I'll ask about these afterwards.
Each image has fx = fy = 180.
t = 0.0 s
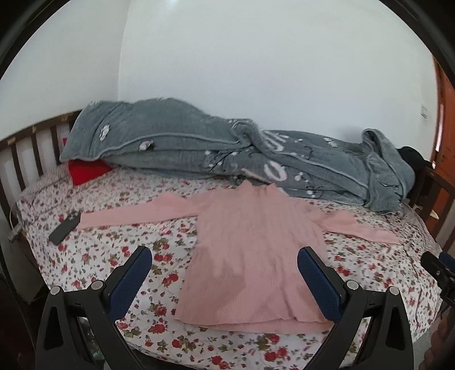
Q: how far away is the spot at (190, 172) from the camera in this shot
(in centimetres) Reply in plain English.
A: Estimated at 70.3 centimetres.
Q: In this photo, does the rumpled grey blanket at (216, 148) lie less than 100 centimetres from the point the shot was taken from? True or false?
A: true
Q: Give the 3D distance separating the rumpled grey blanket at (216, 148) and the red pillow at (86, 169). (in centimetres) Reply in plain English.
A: It's about 63.4 centimetres.
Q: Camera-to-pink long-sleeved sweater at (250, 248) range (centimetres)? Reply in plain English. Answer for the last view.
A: It's 39.5 centimetres away.
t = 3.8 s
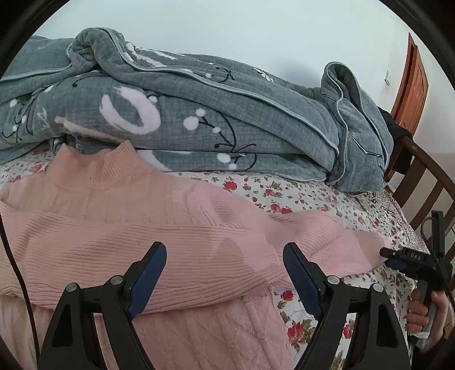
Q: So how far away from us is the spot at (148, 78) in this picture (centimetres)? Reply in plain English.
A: 19.9 centimetres.
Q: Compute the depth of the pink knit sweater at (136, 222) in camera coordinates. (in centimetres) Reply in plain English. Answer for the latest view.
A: Its depth is about 17.1 centimetres.
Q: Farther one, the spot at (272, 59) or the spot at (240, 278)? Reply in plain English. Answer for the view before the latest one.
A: The spot at (272, 59) is the more distant one.
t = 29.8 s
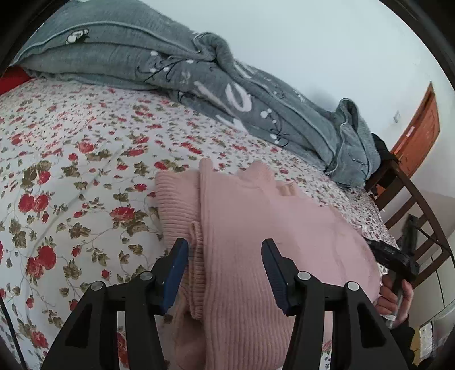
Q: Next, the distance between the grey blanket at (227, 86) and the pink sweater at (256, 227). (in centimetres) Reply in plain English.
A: It comes to 39.9 centimetres.
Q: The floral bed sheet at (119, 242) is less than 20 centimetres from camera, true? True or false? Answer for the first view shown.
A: false
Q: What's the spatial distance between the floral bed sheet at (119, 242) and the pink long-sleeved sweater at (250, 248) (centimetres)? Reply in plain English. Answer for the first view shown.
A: Just about 32.1 centimetres.
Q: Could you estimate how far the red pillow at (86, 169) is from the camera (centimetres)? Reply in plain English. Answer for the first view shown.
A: It's about 64.5 centimetres away.
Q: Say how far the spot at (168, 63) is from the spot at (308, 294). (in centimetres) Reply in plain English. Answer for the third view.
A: My estimate is 50.5 centimetres.
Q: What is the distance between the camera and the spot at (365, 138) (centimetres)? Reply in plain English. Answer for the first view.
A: It's roughly 59.9 centimetres from the lens.
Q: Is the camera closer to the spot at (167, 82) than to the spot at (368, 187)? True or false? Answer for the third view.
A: true
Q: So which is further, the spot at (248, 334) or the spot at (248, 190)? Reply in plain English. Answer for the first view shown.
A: The more distant is the spot at (248, 190).
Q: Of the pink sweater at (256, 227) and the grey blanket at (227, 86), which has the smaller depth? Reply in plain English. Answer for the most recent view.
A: I'd say the pink sweater.
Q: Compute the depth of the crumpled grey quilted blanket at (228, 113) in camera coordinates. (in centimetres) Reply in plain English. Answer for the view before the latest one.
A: I'd say 24.8 centimetres.
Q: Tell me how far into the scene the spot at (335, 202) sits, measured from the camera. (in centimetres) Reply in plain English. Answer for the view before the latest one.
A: Its depth is about 34.5 centimetres.
